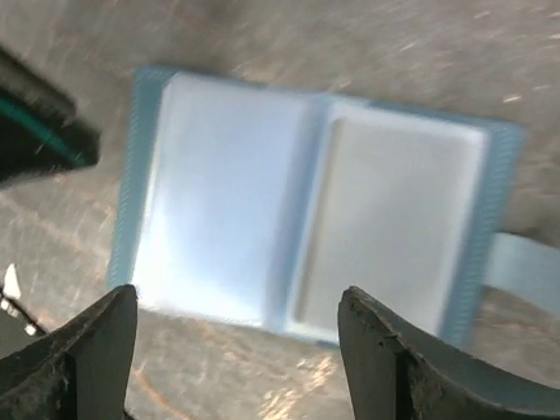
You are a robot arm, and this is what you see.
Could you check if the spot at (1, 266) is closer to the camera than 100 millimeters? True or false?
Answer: False
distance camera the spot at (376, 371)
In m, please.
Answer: Approximately 0.109 meters
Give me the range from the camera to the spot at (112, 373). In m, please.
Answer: Approximately 0.116 meters
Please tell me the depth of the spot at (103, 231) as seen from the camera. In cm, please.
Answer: Approximately 23.3 centimeters
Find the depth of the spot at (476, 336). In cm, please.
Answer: Approximately 21.3 centimeters
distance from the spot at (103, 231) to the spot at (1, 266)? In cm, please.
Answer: Approximately 6.0 centimeters
